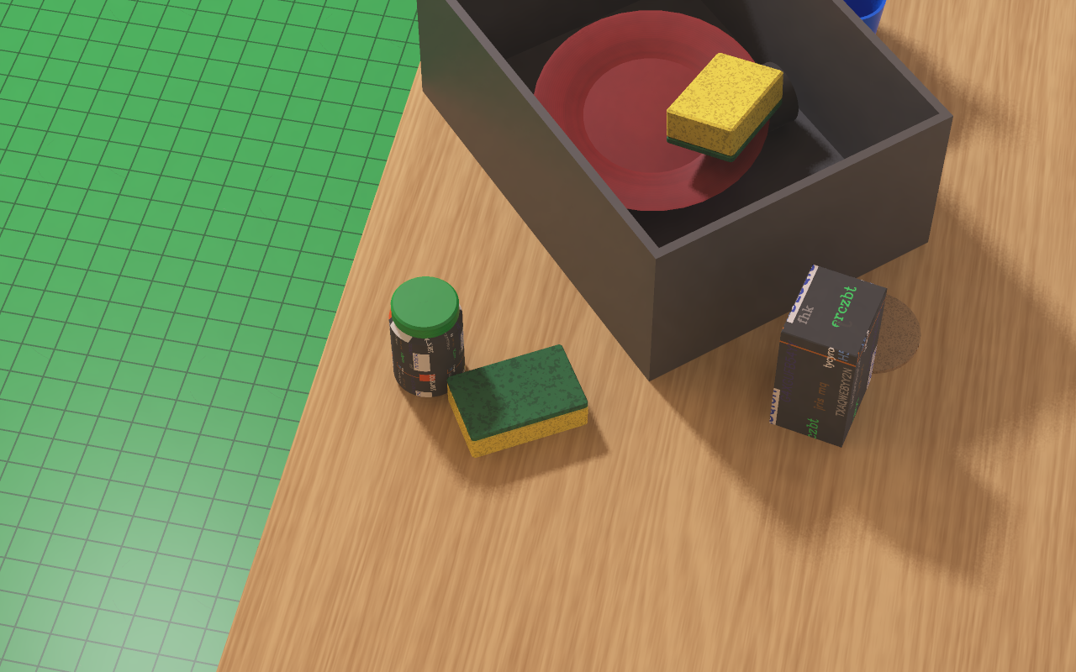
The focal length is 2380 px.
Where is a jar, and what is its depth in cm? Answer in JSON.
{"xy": [426, 335], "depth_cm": 198.3}
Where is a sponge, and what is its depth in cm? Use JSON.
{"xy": [725, 107], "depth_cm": 208.2}
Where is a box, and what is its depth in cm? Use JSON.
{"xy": [826, 354], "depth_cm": 193.3}
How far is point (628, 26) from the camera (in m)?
2.19
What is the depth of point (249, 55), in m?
3.48
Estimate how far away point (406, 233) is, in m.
2.17
